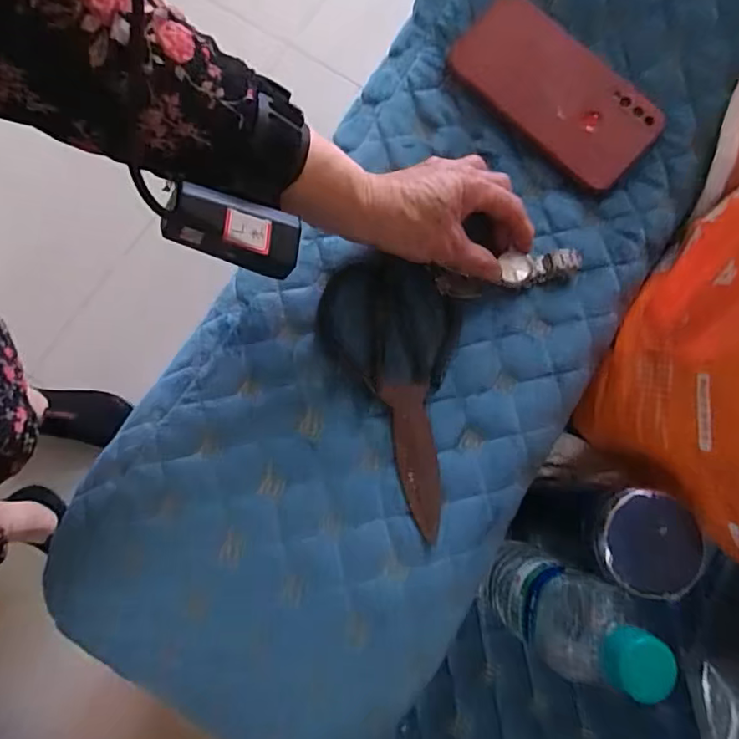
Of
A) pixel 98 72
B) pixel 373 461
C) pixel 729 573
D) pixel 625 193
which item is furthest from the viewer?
pixel 729 573

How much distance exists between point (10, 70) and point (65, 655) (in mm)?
1010

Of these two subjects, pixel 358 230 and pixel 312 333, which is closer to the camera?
pixel 358 230

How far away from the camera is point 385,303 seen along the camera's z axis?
40.6 centimetres

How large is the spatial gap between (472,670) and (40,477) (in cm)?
78.6

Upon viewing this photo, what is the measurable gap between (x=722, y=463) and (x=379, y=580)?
0.740ft

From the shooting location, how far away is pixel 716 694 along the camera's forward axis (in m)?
0.457

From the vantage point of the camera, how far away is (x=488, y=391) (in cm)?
39.7

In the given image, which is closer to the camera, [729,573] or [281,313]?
[281,313]

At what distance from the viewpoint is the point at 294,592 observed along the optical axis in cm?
37.2

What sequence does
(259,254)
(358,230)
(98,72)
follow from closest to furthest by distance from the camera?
(98,72) < (259,254) < (358,230)

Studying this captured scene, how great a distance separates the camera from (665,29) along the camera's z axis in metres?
0.415

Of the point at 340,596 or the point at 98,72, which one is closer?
the point at 98,72

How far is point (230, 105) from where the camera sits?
0.276 metres

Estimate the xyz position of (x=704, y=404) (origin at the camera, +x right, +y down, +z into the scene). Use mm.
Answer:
(202, 21, 336)

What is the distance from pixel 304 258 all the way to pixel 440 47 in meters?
0.207

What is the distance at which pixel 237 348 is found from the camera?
0.403 meters

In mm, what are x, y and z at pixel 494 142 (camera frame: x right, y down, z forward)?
(98, -178, 437)

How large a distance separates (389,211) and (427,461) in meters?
0.169

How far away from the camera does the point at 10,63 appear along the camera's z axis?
9.08 inches

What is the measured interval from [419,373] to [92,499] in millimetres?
250

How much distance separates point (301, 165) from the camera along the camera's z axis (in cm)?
31.4

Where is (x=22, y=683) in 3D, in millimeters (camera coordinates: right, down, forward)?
(-563, 509, 903)
